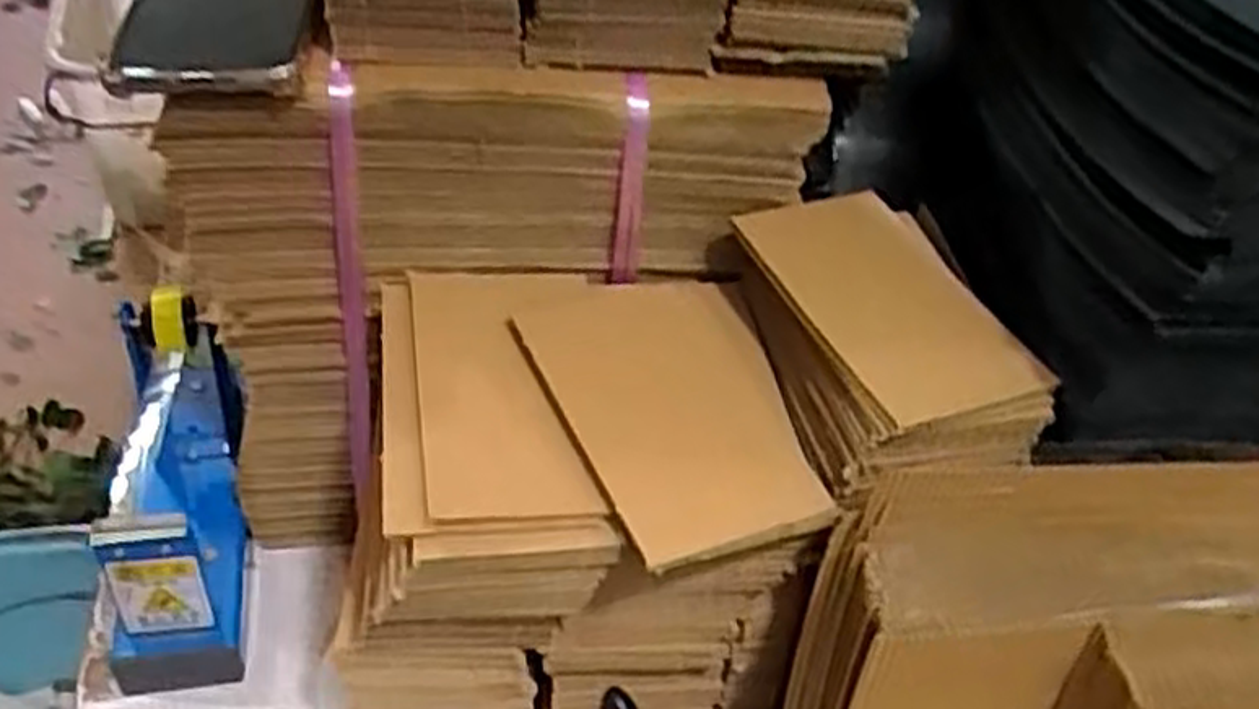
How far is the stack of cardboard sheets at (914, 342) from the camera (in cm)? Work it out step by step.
Endpoints: (799, 202), (853, 492)
Physical span ≈ 13.0 cm
Apparent span = sqrt((853 - 799)^2 + (492 - 202)^2) = 295 px
Focal length ≈ 1120 px
Distance from the camera = focal length * physical span / apparent span = 1120 * 13.0 / 295 = 49.4 cm
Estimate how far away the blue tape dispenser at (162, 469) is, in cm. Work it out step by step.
Endpoints: (157, 289), (173, 691)
Physical span ≈ 21.4 cm
Apparent span = sqrt((173 - 157)^2 + (691 - 289)^2) = 402 px
Distance from the camera = focal length * physical span / apparent span = 1120 * 21.4 / 402 = 59.6 cm
